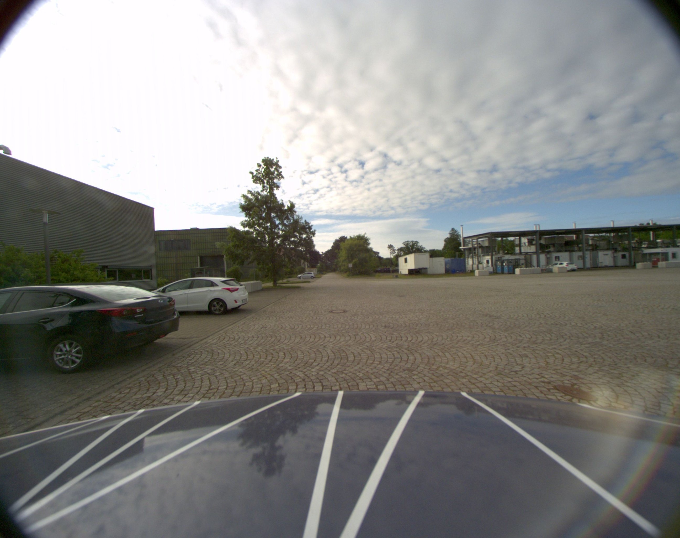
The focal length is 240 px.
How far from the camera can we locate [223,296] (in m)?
9.10

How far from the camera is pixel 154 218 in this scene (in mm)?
24519

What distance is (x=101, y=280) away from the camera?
40.3 feet

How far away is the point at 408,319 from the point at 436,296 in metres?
7.92

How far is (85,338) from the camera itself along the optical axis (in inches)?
152

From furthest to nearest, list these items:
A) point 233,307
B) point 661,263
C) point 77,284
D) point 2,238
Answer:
point 661,263 → point 2,238 → point 77,284 → point 233,307

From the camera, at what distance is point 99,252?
1864 cm

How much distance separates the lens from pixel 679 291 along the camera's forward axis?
1142 cm

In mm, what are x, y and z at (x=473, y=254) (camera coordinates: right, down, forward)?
(24846, -3184, 44836)

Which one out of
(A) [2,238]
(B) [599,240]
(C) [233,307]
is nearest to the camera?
(C) [233,307]

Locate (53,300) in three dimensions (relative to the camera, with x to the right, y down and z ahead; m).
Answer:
(-4.82, 0.47, 4.01)

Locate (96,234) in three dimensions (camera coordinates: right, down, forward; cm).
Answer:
(-1886, -286, 1840)

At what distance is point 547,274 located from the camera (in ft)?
116

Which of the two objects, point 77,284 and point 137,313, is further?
point 77,284

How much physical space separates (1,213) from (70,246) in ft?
12.1

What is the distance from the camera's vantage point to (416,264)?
3786 centimetres

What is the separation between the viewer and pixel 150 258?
936 inches

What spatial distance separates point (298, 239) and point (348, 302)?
1407 cm

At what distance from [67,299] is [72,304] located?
23cm

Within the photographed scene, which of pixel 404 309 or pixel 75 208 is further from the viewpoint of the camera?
pixel 75 208

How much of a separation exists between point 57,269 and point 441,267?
140ft

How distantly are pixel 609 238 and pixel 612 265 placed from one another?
5397 millimetres
